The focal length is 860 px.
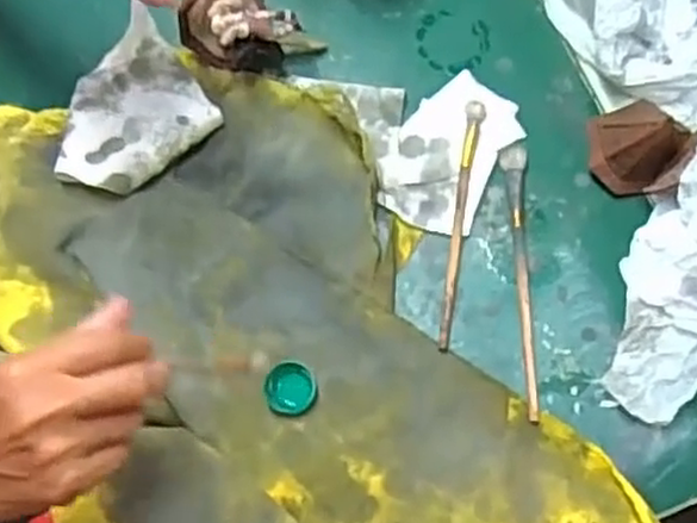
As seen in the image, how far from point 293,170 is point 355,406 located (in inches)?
6.37

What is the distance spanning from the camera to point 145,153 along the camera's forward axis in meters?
0.564

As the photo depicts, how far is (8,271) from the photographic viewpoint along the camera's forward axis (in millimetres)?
539

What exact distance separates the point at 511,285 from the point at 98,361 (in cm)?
26.7

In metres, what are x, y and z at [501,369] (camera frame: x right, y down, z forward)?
(0.095, 0.068, 0.531)

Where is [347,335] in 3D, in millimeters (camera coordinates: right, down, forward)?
(-1, 47, 542)

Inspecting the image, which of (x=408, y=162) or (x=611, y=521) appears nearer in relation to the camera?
(x=611, y=521)

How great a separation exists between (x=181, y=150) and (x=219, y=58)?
0.073m

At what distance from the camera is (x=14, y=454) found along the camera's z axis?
1.265 ft

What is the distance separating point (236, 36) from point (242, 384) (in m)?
0.221

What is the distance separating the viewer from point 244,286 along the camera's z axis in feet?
1.830

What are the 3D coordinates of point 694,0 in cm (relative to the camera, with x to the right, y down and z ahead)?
(24.2, -18.3, 59.6)

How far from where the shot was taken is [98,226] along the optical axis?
0.557 meters

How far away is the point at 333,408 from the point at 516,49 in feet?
0.906

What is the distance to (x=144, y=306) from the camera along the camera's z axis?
1.784 feet

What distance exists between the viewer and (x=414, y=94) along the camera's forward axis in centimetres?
59.1

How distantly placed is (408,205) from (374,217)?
2.4cm

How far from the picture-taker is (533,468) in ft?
1.686

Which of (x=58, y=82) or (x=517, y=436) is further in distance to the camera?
(x=58, y=82)

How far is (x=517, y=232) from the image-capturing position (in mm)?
557

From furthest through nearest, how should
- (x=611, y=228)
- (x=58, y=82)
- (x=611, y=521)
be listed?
(x=58, y=82) > (x=611, y=228) > (x=611, y=521)

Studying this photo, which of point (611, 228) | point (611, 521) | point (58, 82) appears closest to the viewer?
point (611, 521)

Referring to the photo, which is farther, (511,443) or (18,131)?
(18,131)
